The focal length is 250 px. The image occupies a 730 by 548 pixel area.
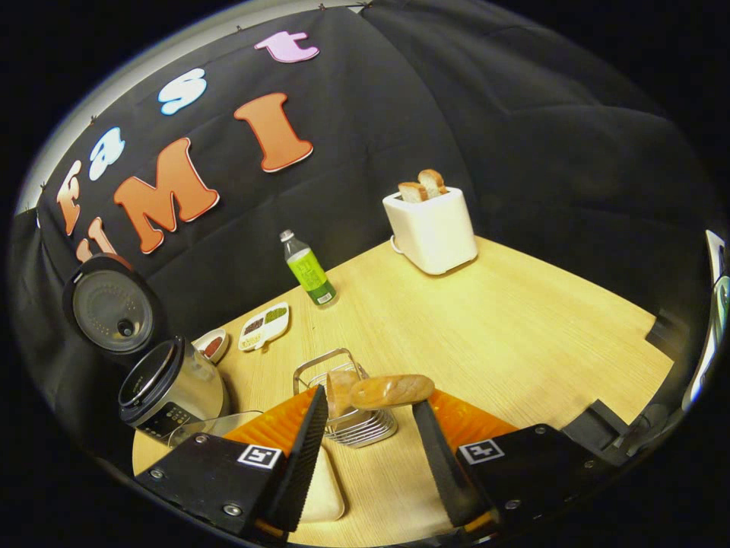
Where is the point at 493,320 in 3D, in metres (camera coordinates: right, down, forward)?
(0.187, 0.075, 0.312)

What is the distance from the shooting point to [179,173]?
1.765ft

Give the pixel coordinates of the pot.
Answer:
(167, 388)

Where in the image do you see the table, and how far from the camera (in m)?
(522, 320), 0.282 m

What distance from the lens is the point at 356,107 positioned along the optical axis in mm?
594

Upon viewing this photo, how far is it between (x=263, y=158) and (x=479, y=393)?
31.48 inches

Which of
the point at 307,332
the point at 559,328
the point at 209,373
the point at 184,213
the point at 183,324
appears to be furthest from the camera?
the point at 183,324

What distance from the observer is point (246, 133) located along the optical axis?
55.8 cm

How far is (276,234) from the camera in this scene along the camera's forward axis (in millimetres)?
718

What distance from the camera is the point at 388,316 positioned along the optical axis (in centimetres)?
43.6

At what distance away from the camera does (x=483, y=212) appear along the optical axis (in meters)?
0.788

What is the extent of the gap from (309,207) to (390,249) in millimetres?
288

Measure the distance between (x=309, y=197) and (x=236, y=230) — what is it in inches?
10.18

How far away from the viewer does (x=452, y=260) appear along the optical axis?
17.45 inches

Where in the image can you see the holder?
(346,411)

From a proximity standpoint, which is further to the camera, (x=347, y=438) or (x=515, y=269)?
(x=515, y=269)

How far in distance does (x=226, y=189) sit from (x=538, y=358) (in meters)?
0.852

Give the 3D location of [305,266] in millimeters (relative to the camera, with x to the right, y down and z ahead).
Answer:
(-129, -20, 512)

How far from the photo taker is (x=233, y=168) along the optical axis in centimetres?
59.5

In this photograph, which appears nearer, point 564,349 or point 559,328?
point 564,349
